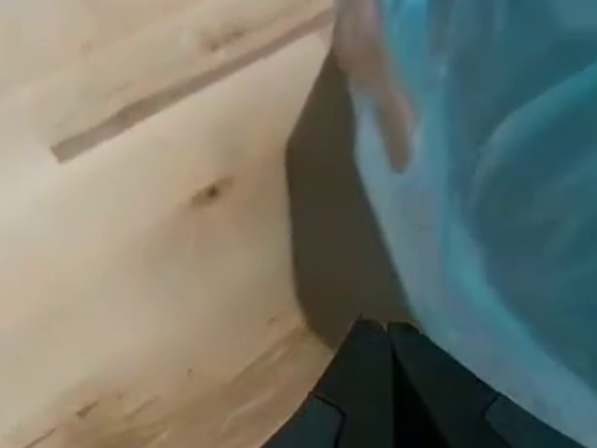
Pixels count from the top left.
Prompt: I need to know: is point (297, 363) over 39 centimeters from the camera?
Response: no

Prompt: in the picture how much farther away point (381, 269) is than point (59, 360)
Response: 6.6 centimeters

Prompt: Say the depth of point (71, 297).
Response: 27.5 centimeters

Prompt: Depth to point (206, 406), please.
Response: 28.4 centimeters

